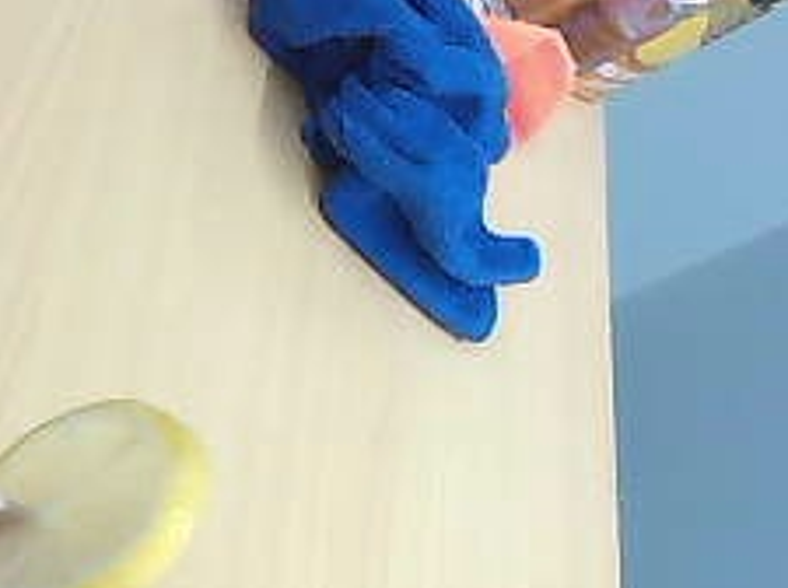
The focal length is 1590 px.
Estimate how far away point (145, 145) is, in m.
0.524
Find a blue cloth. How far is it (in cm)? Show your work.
Location: (358, 19)
Edges: (314, 160), (506, 83)
Span in pixels = sqrt((506 - 314)^2 + (160 - 83)^2) = 207 px
Physical span: about 8.0 cm
Distance = focal length * physical span / span in pixels = 1590 * 8.0 / 207 = 61.4 cm
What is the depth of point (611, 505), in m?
0.759
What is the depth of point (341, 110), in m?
0.595
